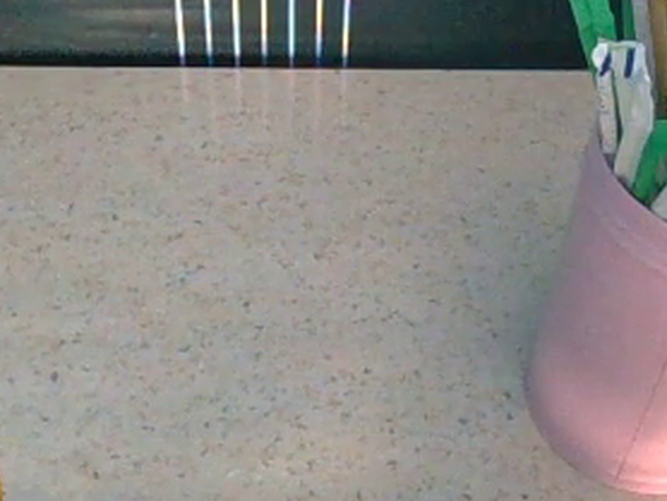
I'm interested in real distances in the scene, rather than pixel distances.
dist the spot at pixel (437, 303) to the spot at pixel (130, 183)? Answer in a sentence. -> I'd say 19.1 cm.
Could you estimate how far the spot at pixel (130, 183) is from the camera? Answer in a sentence. -> Its depth is about 54.8 cm.
From the camera's point of view, is the spot at pixel (370, 161) more than 20 cm away? (Y/N) -> Y
